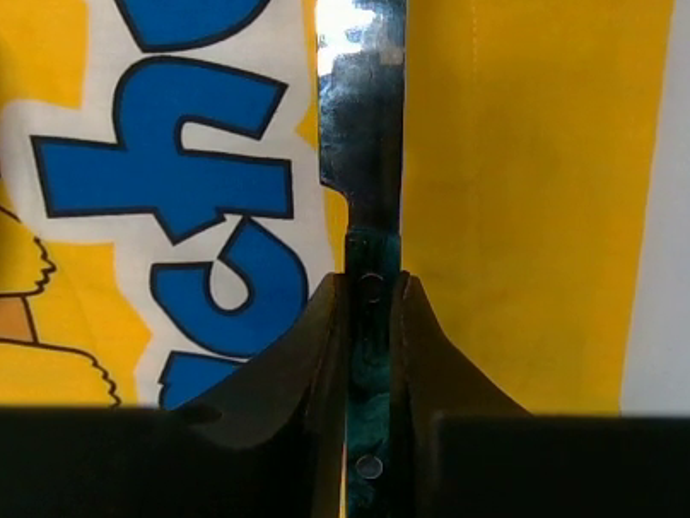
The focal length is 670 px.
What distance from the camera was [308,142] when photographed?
17.6cm

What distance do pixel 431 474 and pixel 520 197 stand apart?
0.151 metres

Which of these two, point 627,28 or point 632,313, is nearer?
point 627,28

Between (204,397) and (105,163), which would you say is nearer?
(204,397)

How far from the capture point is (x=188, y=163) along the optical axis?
0.182m

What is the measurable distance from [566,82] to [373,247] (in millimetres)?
67

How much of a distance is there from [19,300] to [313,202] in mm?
97

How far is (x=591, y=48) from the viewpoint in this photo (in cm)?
15.6

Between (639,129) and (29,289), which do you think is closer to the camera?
(639,129)

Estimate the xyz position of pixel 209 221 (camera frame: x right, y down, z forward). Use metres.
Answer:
(-0.037, -0.011, 0.190)

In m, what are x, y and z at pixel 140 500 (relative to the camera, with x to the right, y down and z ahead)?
(-0.010, 0.012, 0.035)

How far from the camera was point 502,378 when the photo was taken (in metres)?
0.209

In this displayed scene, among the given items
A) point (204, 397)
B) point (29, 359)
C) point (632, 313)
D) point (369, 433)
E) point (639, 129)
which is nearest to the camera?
point (204, 397)

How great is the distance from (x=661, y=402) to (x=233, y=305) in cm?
13.9

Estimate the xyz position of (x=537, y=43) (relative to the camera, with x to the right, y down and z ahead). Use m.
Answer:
(0.047, -0.053, 0.157)

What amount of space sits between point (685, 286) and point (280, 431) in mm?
161

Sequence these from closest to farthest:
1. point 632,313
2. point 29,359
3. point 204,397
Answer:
point 204,397
point 632,313
point 29,359

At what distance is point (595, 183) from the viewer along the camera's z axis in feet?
0.570

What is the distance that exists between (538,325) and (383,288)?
0.078 metres

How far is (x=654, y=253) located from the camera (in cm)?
18.3

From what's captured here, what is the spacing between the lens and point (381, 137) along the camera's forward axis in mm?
136

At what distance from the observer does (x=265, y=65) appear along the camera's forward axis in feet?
0.545

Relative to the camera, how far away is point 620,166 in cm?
17.0
